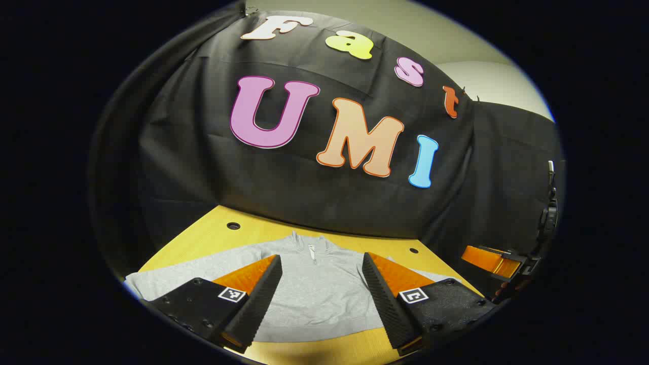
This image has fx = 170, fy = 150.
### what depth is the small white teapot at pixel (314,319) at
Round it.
This photo doesn't show any small white teapot.

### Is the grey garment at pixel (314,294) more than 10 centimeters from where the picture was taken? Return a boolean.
true

